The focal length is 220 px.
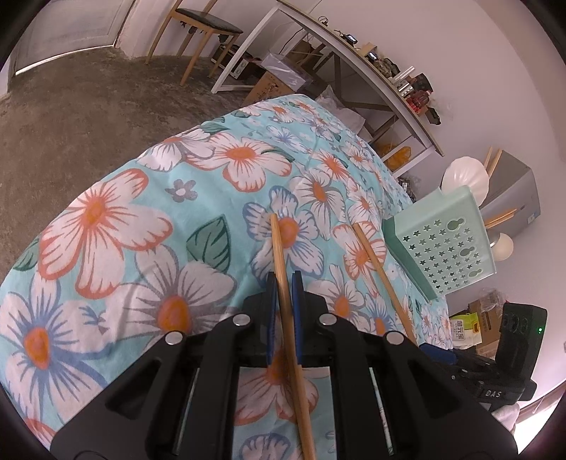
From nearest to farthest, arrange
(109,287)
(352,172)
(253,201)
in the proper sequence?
(109,287)
(253,201)
(352,172)

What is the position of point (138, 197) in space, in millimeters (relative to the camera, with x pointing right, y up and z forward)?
(-72, 14, 89)

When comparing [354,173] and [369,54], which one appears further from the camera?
[369,54]

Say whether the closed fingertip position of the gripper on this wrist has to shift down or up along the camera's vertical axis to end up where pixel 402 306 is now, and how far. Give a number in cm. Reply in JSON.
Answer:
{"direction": "down", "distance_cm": 5.7}

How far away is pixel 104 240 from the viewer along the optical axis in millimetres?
69

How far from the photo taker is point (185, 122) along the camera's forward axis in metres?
0.848

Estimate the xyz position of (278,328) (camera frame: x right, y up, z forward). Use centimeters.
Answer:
(-0.3, -5.5, 10.6)

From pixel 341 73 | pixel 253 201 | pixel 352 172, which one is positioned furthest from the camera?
pixel 341 73

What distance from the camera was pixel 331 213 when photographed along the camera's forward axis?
17.9 cm

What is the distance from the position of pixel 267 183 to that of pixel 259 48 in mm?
2329

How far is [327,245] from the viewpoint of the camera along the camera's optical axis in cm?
16.2

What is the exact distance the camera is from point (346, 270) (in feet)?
0.542

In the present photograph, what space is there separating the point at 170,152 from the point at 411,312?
0.996 ft

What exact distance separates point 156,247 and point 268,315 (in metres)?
0.057

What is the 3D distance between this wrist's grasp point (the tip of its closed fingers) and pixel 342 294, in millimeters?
47

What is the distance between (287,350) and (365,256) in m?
0.128

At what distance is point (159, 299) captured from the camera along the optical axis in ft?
0.242

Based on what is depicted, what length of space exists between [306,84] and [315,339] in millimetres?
1415

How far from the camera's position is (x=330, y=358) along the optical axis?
67 millimetres

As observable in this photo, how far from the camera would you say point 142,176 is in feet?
0.321

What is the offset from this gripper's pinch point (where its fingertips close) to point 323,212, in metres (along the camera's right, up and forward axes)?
(0.032, 0.045, 0.044)

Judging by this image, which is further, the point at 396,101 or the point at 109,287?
the point at 396,101

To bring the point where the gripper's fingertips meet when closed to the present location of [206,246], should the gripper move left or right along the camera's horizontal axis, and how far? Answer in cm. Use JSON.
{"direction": "left", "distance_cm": 3.7}

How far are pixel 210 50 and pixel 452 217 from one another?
198.5 centimetres

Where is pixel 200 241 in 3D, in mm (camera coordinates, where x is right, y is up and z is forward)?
(-40, -8, 99)

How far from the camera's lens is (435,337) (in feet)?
0.843

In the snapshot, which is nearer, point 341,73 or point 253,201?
point 253,201
